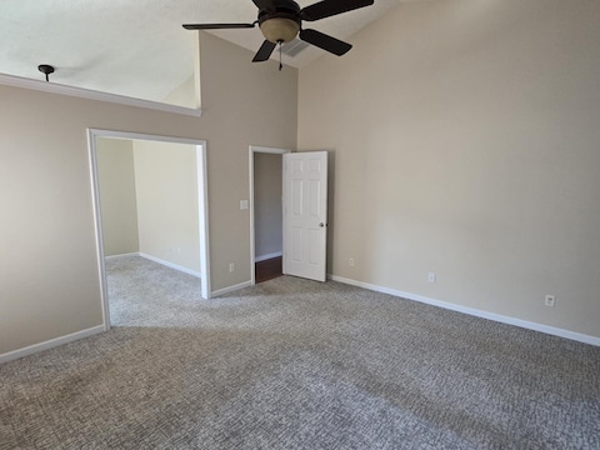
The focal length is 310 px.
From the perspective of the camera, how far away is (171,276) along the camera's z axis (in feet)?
17.0

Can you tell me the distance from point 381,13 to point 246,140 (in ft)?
7.91

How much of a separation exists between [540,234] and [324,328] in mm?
2484

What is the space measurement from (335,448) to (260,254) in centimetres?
479

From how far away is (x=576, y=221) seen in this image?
3.20 metres

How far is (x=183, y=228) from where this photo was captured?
531cm

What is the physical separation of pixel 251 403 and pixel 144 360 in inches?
46.3

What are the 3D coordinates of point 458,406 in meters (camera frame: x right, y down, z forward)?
(1.14, 1.31, 2.31)

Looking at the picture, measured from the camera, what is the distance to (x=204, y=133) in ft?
13.0

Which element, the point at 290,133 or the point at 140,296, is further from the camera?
the point at 290,133

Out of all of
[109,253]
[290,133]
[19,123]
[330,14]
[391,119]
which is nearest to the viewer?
[330,14]

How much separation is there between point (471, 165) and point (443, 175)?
32cm

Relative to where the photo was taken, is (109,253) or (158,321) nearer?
(158,321)

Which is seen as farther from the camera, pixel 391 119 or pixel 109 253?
pixel 109 253

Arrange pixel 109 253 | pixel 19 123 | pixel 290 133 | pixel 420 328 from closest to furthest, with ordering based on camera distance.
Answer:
pixel 19 123 < pixel 420 328 < pixel 290 133 < pixel 109 253

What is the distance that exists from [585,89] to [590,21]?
0.59 meters

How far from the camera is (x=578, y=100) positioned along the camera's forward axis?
3.08 meters

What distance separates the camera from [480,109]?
3587 millimetres

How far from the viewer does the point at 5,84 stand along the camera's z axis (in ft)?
8.30

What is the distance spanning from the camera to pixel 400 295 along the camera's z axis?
440 centimetres

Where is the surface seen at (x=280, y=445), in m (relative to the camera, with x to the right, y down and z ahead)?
(-0.12, 1.35, 1.92)

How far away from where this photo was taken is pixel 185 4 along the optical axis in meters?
3.24

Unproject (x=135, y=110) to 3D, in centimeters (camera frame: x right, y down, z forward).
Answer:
(-177, -123, 332)
